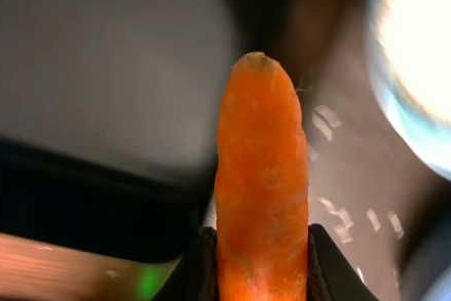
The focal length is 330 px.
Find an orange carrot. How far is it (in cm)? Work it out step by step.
Position in the image: (261, 178)
Edge pixels: (215, 181), (306, 181)
Apparent size = 306 − 215 = 91 px
True size ≈ 2.2 cm
Depth = focal length × true size / apparent size = 330 × 2.2 / 91 = 8.0 cm
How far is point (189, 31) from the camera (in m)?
0.15
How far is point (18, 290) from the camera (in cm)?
20.9
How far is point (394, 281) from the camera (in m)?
0.23
